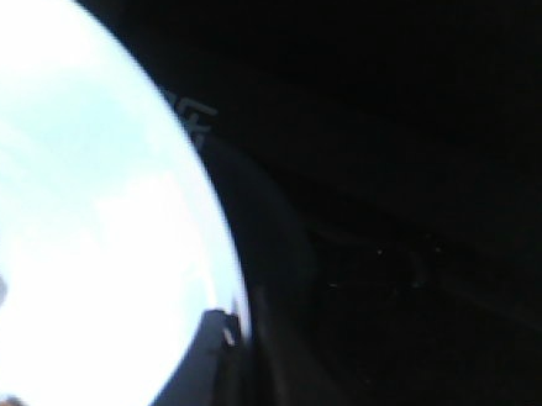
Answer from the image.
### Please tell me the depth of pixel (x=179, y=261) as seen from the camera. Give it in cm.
approximately 12.6 centimeters

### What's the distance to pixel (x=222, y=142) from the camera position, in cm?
approximately 19.5 centimeters

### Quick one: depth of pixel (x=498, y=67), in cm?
approximately 18.7 centimeters

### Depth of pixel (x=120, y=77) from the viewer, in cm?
approximately 12.3 centimeters

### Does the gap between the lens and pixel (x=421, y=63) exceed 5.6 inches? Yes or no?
yes

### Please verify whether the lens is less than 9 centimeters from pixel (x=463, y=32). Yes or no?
no

